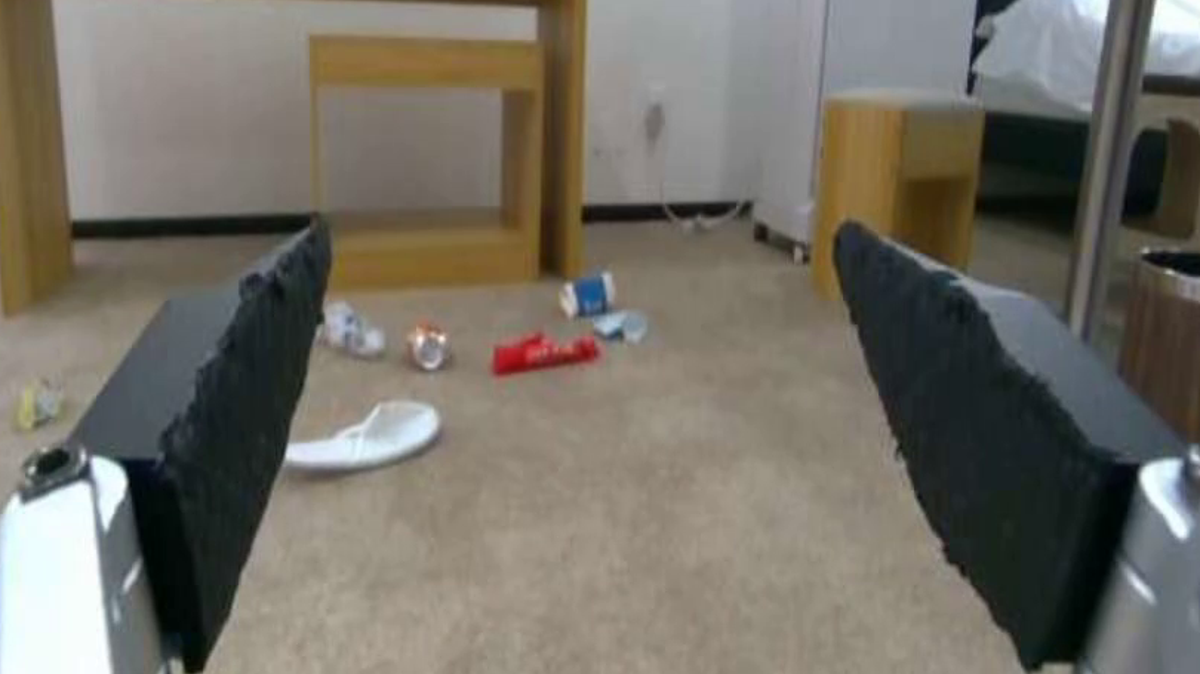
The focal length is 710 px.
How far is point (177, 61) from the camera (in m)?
2.130
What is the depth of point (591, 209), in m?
2.535
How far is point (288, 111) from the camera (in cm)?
222.7
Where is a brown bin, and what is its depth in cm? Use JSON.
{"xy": [1177, 351], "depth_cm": 102.2}
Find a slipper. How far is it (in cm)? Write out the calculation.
Pixel: (397, 430)
Edges: (297, 469), (437, 412)
Span in the image = sqrt((437 - 297)^2 + (469 - 412)^2) = 151 px
Physical span ≈ 22.5 cm
Distance = focal length * physical span / span in the image = 710 * 22.5 / 151 = 105.8 cm
